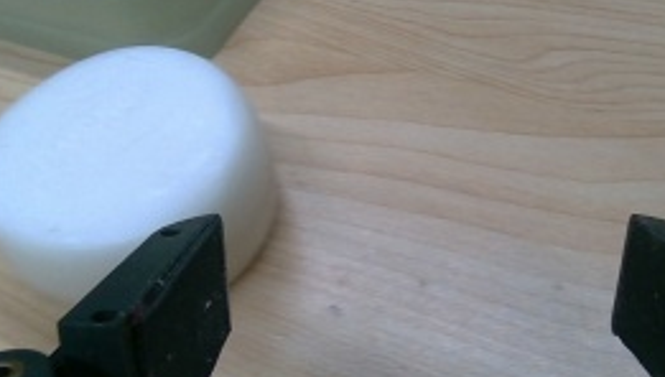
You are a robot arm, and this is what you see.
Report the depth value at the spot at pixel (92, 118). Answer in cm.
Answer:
Approximately 13.1 cm
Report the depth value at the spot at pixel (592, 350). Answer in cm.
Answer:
Approximately 12.0 cm
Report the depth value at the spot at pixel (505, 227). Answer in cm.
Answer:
Approximately 14.2 cm
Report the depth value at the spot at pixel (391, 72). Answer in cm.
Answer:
Approximately 18.3 cm
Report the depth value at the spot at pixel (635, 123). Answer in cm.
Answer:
Approximately 15.9 cm
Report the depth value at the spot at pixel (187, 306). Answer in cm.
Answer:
Approximately 8.0 cm
